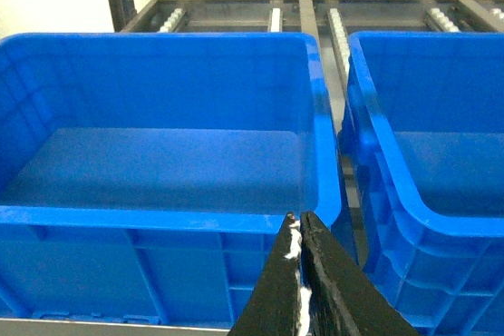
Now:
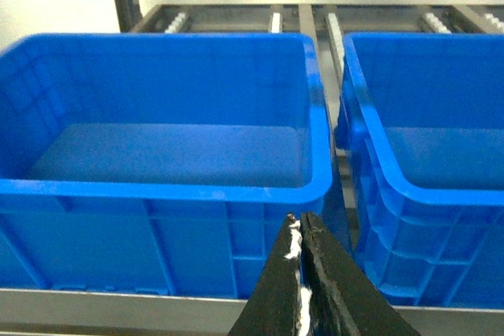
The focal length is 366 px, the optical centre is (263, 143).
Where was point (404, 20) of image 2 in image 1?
[409, 15]
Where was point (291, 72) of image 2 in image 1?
[292, 74]
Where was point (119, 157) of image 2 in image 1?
[109, 165]
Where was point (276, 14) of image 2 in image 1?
[276, 10]
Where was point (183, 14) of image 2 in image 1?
[179, 10]
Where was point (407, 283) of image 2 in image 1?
[422, 313]
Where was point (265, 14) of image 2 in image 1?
[264, 9]
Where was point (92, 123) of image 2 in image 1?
[82, 128]
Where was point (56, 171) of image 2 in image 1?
[42, 180]
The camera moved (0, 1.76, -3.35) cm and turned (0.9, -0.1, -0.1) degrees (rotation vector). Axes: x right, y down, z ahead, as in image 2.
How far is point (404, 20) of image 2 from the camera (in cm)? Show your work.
Match in image 1: (409, 15)
Lens distortion: small
With the camera's turn undone = (409, 15) rotated by (-0.9, 0.1, 0.1) degrees = (409, 22)
Disparity in x = 409 - 404 = 5 px, too small to triangulate
Depth ≈ 109.3 cm
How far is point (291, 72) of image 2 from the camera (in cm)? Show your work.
Match in image 1: (292, 74)
Lens distortion: small
With the camera's turn undone = (292, 74) rotated by (-0.9, 0.1, 0.1) degrees = (293, 80)
Disparity in y = 80 - 72 = 8 px, too small to triangulate
Depth ≈ 53.7 cm
